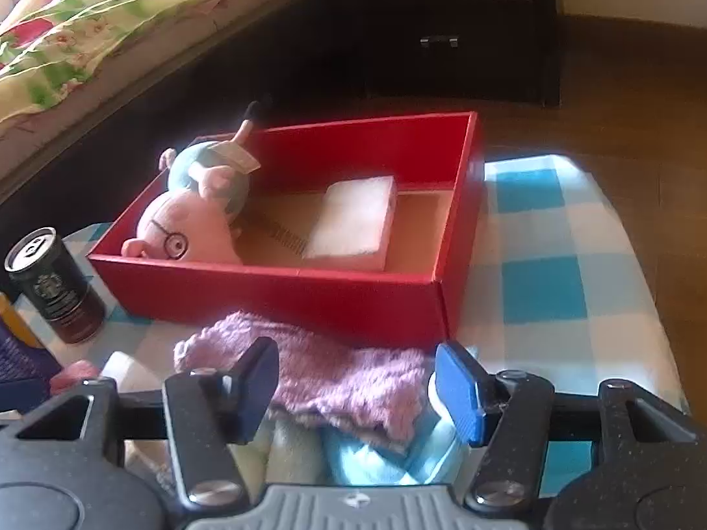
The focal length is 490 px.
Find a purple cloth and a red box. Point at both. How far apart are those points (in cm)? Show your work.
Purple cloth: at (372, 394), depth ≈ 21.8 cm
Red box: at (433, 154), depth ≈ 39.8 cm
Gap in the image plane ≈ 15.4 cm
Depth gap = 39.8 - 21.8 = 18.0 cm
Straight-line distance = √(gap in the image plane² + depth gap²) = √(15.4² + 18.0²) = 23.7 cm
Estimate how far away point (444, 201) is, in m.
0.397
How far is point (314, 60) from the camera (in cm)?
108.6
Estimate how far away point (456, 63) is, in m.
1.032
